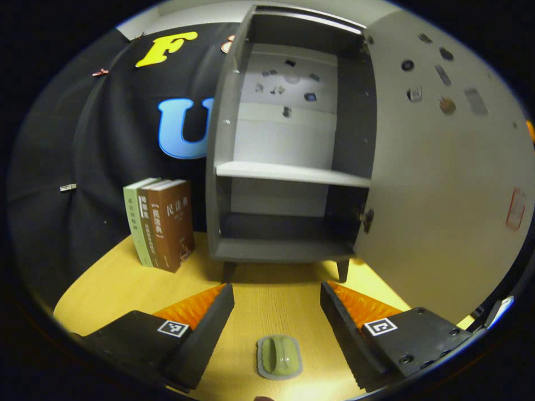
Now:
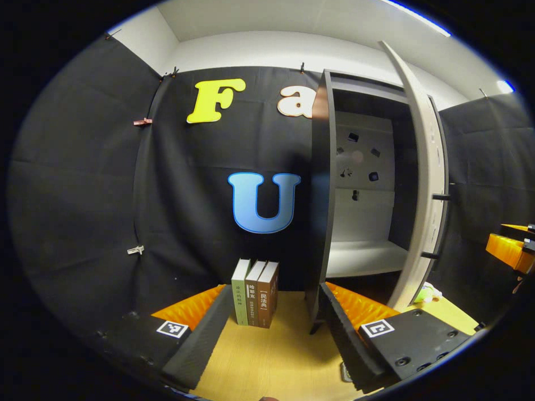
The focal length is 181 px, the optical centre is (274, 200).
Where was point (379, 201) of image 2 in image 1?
[316, 121]
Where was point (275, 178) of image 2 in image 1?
[205, 102]
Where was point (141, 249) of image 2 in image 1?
[73, 187]
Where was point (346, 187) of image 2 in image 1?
[275, 103]
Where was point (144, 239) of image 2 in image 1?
[78, 176]
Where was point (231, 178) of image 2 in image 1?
[161, 105]
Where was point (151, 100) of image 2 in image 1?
[113, 56]
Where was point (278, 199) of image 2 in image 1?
[205, 123]
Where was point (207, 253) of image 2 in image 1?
hidden
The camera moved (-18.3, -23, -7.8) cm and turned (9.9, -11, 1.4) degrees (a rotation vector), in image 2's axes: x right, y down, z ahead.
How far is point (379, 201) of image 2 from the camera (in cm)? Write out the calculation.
Same point in image 1: (316, 121)
Lens distortion: too large to triangulate
Estimated depth ≈ 69.5 cm
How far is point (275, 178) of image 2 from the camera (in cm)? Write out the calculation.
Same point in image 1: (205, 102)
Lens distortion: too large to triangulate
Estimated depth ≈ 84.5 cm
